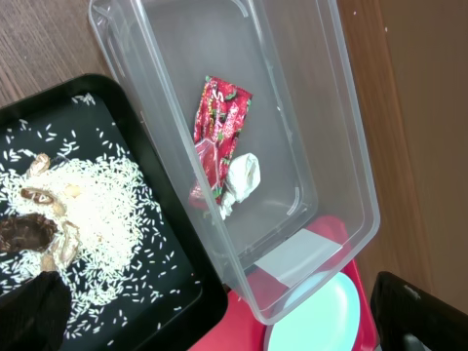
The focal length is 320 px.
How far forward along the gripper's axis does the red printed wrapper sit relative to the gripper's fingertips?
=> 264 mm.
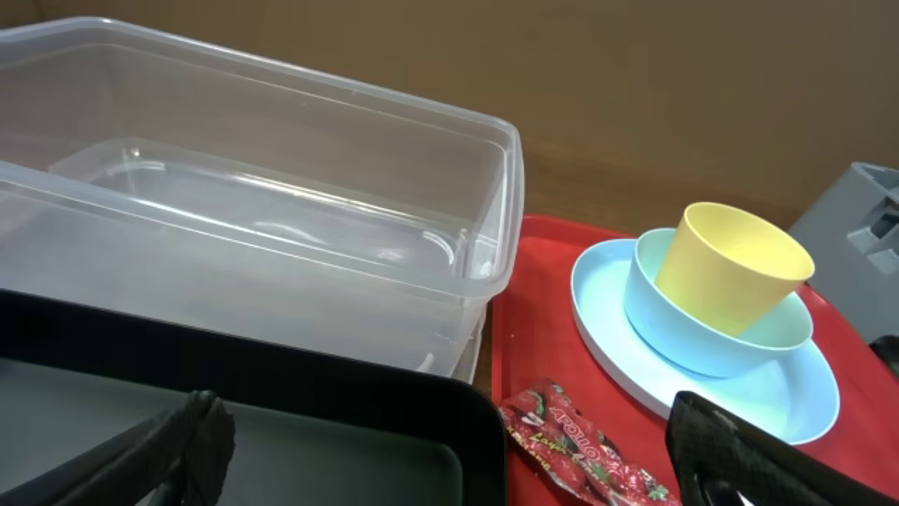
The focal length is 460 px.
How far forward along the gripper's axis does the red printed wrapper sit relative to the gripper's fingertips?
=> 103 mm.
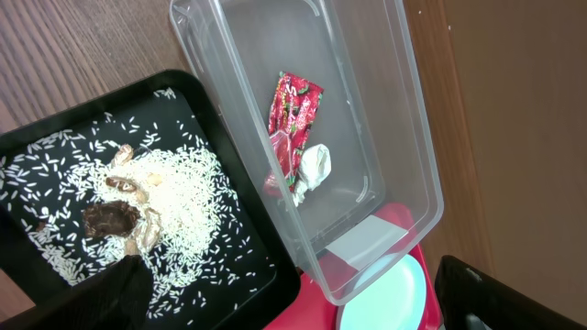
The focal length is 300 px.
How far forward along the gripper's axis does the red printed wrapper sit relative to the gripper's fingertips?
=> 264 mm.
